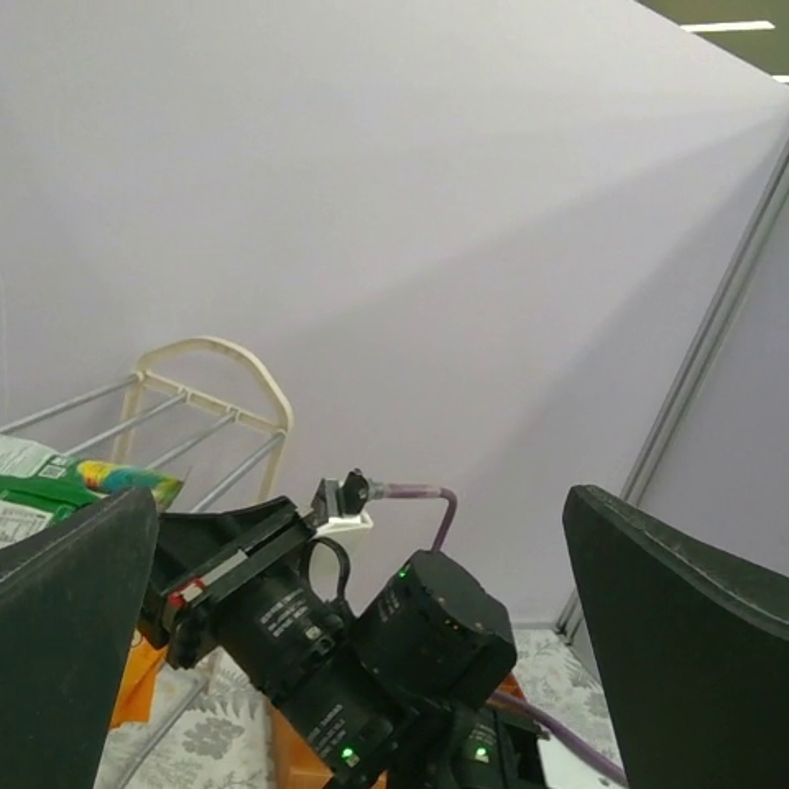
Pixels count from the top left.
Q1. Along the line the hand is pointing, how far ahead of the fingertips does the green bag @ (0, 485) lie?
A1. Estimated 14.0 cm.

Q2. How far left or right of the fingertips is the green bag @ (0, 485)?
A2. Close to 21.2 cm left.

